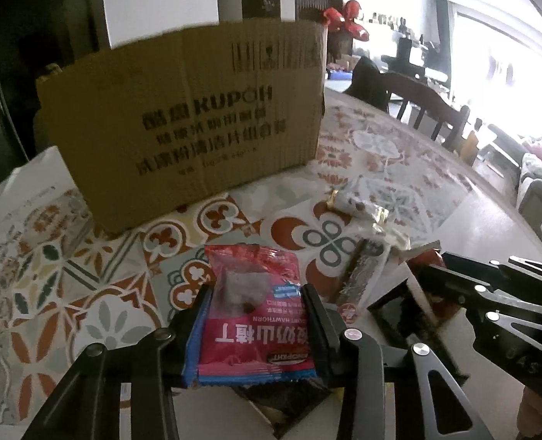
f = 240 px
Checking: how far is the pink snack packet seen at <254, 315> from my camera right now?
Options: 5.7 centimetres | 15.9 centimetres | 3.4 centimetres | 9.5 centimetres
9.5 centimetres
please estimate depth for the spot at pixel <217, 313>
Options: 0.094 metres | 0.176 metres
0.094 metres
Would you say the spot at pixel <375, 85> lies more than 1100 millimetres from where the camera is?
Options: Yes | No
No
